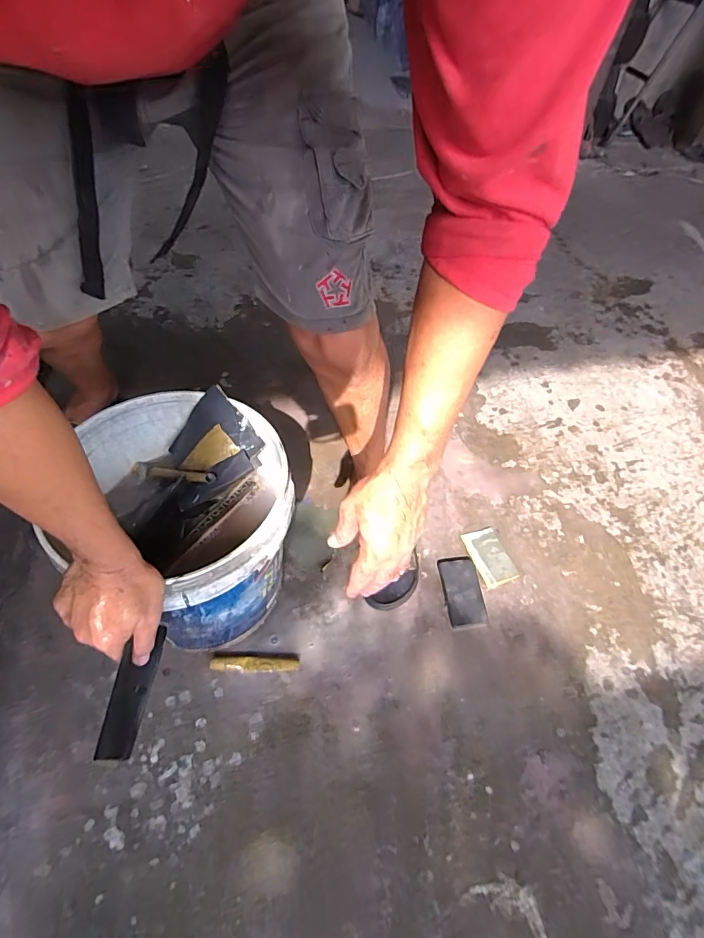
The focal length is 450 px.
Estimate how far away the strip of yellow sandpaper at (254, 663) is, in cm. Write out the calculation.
Edges: (209, 662), (299, 663)
Physical size ≈ 14.6 cm
Apparent size = √((299 − 209)² + (663 − 662)²) = 90 px
Depth = focal length × physical size / apparent size = 450 × 14.6 / 90 = 73.0 cm
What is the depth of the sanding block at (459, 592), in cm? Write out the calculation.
Edges: (455, 557), (471, 626)
Physical size ≈ 13.3 cm
Apparent size = √((471 − 455)² + (626 − 557)²) = 71 px
Depth = focal length × physical size / apparent size = 450 × 13.3 / 71 = 84.3 cm
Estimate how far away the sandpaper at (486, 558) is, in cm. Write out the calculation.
Edges: (475, 531), (503, 584)
Physical size ≈ 12.1 cm
Apparent size = √((503 − 475)² + (584 − 531)²) = 60 px
Depth = focal length × physical size / apparent size = 450 × 12.1 / 60 = 90.8 cm
